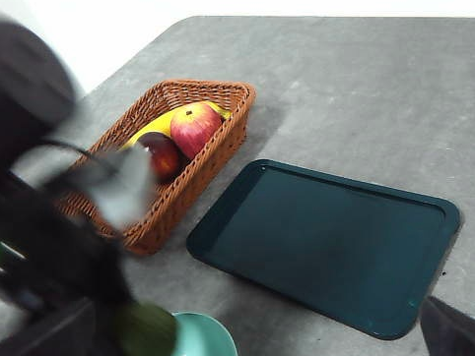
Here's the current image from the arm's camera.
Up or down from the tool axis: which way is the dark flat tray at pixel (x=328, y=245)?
down

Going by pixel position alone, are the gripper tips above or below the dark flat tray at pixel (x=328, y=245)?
below

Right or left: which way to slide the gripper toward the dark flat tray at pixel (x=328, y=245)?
right

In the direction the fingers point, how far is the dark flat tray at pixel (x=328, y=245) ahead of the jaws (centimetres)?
31.3 centimetres

